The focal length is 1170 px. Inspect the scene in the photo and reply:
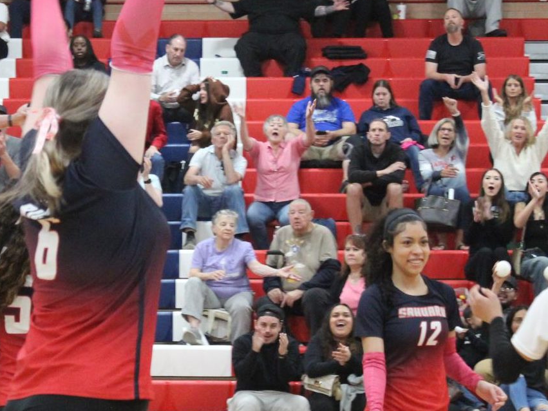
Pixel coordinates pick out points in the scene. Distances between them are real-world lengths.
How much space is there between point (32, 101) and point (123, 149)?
1.73 feet

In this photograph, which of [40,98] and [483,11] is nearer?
[40,98]

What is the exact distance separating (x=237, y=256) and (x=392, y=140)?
2.53 m

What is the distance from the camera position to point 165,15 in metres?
17.3

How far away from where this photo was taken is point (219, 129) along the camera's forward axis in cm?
1195

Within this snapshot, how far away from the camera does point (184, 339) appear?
10891 mm

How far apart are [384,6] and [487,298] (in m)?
11.8

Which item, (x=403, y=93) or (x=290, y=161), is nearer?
(x=290, y=161)

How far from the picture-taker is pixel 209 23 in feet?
53.9

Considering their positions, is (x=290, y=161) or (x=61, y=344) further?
(x=290, y=161)

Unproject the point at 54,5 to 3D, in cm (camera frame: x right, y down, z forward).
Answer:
(-61, -56, 324)

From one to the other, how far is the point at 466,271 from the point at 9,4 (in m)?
7.88

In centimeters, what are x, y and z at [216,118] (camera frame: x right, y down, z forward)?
(-64, -96, 1291)

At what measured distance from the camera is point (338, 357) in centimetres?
999

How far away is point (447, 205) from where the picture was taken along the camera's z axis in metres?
12.1

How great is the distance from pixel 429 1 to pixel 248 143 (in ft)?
18.6

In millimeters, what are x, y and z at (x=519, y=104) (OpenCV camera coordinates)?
(2627, -1082, 12831)

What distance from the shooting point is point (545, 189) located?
11733 mm

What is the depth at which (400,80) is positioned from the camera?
581 inches

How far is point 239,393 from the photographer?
396 inches

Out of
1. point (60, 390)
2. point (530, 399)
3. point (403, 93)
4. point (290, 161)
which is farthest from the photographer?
point (403, 93)

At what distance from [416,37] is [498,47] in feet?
3.86

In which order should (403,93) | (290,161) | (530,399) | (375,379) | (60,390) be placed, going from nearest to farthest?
(60,390) → (375,379) → (530,399) → (290,161) → (403,93)
